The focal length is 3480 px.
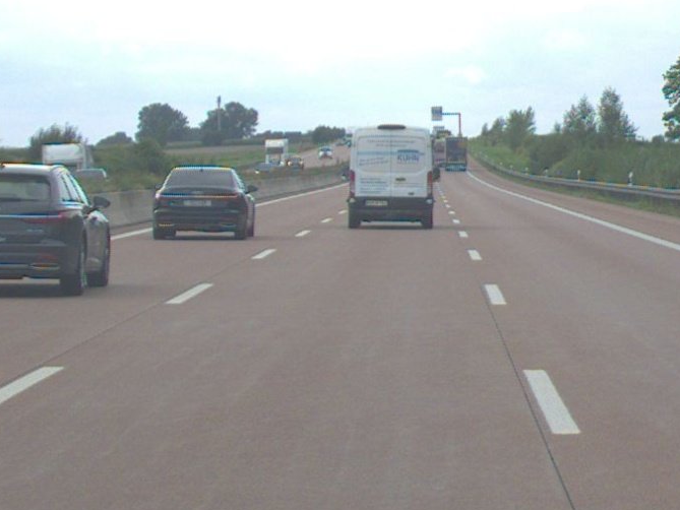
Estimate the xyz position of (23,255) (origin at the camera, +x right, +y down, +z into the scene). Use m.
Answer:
(-3.27, 0.00, 36.44)

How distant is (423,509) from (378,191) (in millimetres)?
64659

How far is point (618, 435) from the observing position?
1949 cm

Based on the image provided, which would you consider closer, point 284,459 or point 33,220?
point 284,459

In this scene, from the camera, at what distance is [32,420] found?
67.0 feet

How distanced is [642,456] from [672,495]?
208 cm

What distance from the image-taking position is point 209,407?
21390 mm

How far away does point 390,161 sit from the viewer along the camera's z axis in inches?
3145

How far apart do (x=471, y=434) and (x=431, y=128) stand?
199 feet

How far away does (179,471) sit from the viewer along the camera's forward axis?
1709 cm

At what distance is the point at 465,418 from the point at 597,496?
4.74 metres

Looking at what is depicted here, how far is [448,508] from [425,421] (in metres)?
5.12

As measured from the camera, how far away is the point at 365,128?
263ft

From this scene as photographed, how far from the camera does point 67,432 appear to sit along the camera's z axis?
1943 centimetres

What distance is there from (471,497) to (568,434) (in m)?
3.44

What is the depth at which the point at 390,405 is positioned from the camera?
71.3 ft

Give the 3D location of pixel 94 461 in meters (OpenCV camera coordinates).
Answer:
(-1.24, 1.04, 17.78)

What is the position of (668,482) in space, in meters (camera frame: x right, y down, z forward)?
(1.58, 1.08, 16.69)

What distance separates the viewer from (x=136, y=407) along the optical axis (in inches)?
844
